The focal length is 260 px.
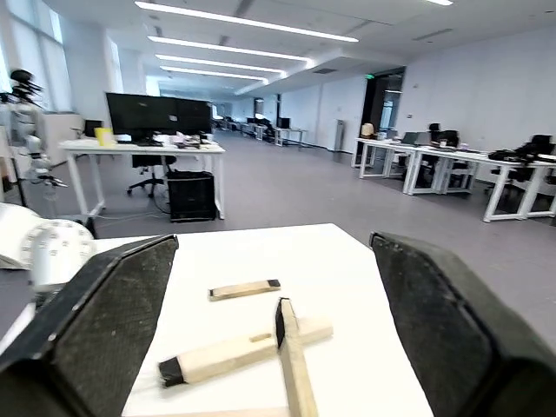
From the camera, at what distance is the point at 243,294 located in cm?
44.1

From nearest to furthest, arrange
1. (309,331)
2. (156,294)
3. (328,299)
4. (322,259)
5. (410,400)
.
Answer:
(156,294)
(410,400)
(309,331)
(328,299)
(322,259)

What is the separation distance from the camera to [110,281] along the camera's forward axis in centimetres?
6.4

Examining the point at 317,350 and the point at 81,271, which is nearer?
the point at 81,271

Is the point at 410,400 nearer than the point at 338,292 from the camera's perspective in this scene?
Yes

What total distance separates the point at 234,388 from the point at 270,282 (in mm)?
198

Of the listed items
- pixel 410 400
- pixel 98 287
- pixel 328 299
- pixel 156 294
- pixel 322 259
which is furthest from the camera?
pixel 322 259

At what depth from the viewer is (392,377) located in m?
0.30

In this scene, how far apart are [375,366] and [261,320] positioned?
0.16 meters

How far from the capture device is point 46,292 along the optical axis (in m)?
0.24

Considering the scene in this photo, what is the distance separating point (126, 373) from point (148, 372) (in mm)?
301

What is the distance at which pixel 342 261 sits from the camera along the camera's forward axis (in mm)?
537

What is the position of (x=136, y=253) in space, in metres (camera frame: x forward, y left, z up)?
(0.075, 0.039, -0.008)

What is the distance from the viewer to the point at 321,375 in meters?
0.30

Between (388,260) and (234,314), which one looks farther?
(234,314)

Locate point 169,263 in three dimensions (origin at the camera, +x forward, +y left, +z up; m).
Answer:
(0.091, 0.036, -0.013)

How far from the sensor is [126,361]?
6.6cm

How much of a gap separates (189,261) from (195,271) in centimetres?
4.8

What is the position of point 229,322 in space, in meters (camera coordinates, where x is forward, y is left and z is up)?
(0.387, 0.065, -0.142)

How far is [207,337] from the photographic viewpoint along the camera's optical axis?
360mm

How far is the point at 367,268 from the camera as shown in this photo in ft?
1.69

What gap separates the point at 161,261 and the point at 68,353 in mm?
39

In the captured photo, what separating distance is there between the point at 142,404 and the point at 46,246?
186 millimetres
